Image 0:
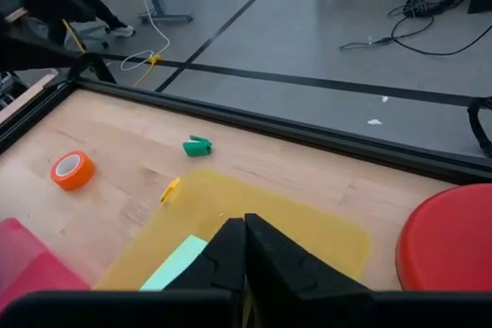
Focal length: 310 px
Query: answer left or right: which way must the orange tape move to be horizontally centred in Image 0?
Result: Right.
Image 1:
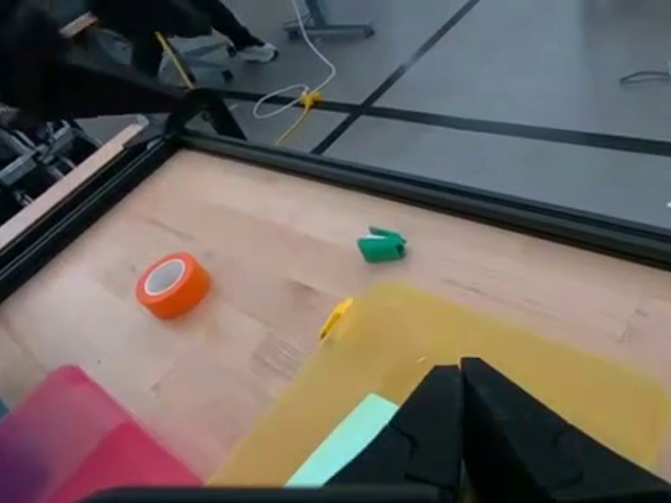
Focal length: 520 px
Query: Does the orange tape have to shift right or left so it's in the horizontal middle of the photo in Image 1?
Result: Right.
